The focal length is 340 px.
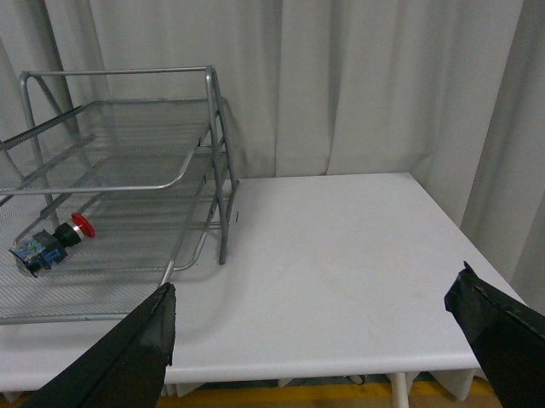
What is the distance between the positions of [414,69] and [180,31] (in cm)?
42.1

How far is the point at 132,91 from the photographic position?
2.081ft

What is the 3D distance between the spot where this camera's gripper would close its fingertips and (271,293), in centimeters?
36.6

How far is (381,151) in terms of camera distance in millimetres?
714

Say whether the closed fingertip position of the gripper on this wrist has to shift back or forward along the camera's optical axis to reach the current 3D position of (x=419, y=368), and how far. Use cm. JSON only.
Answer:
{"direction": "forward", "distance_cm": 25.8}

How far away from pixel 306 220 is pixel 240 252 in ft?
0.469

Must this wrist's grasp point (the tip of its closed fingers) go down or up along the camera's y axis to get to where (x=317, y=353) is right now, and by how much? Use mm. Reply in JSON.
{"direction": "down", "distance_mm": 139}

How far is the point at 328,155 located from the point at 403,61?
0.727ft

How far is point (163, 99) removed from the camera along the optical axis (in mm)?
638

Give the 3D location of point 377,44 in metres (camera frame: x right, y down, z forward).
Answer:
(0.186, -0.290, 0.596)

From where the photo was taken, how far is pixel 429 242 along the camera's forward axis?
543 millimetres

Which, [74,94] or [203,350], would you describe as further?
[74,94]

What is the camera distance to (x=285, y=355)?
1.225 ft

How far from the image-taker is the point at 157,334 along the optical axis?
86mm

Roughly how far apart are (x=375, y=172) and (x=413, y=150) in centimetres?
9.0

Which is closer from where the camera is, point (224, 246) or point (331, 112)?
point (224, 246)

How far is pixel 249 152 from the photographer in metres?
0.709

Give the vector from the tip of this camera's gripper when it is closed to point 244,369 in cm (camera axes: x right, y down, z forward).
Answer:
(-3.8, 15.0, 25.9)

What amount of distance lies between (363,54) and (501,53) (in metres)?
0.227

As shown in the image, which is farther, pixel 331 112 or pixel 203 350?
pixel 331 112

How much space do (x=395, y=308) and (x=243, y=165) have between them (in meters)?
0.431

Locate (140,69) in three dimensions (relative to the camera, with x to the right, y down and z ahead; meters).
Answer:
(-0.223, -0.234, 0.566)

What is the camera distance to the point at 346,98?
2.101 feet

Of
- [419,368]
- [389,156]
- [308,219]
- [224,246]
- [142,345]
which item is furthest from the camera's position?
[389,156]

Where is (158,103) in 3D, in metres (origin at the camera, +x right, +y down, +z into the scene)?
(-0.216, -0.199, 0.640)

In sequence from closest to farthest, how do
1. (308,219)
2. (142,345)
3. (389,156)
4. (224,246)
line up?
1. (142,345)
2. (224,246)
3. (308,219)
4. (389,156)

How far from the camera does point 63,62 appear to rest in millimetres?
587
